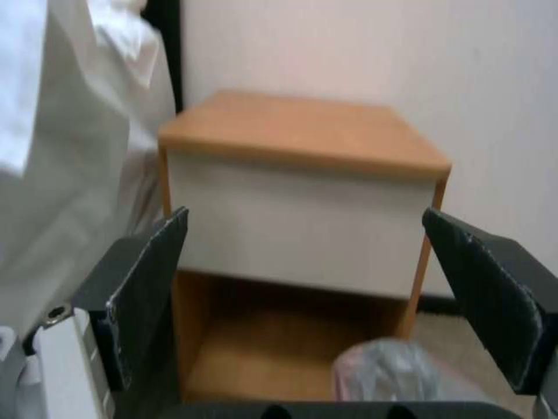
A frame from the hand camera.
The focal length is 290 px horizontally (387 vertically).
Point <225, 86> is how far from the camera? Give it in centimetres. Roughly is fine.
Around 68 cm.
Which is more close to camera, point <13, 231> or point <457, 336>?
Point <13, 231>.
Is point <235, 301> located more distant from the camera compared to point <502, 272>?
Yes.
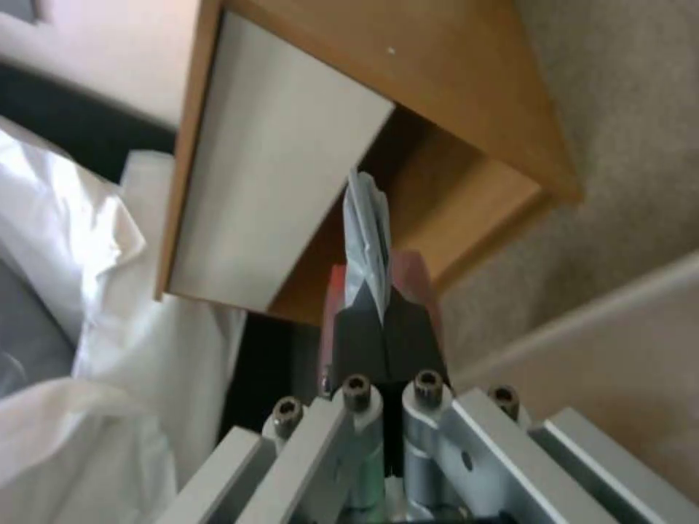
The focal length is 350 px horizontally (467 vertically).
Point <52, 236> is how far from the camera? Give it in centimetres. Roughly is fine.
Around 61 cm.
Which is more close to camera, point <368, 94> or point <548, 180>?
Point <368, 94>.
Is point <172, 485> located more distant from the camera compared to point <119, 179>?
No.
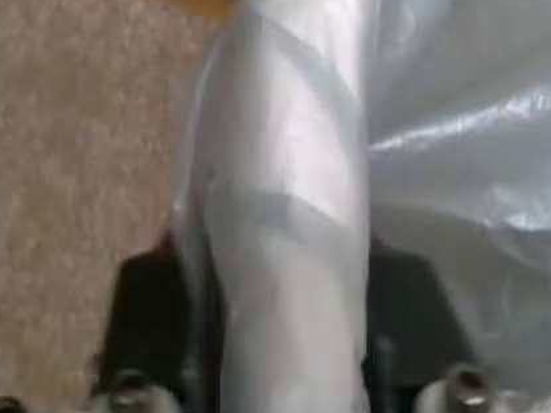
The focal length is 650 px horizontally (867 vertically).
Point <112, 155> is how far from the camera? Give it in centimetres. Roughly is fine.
Around 39 cm.
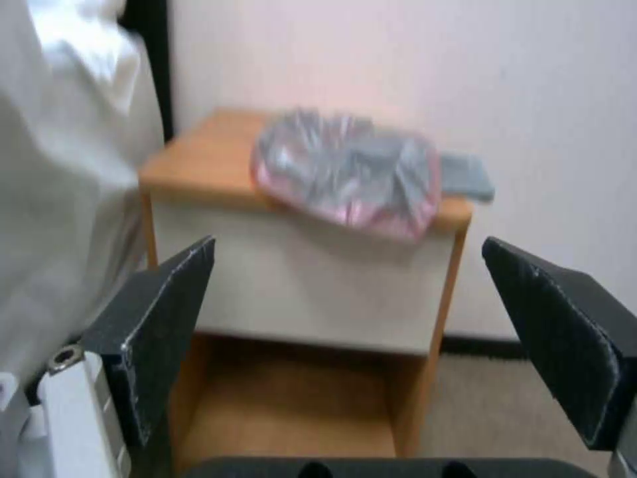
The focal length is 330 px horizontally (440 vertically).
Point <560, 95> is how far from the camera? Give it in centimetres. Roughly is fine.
Around 65 cm.
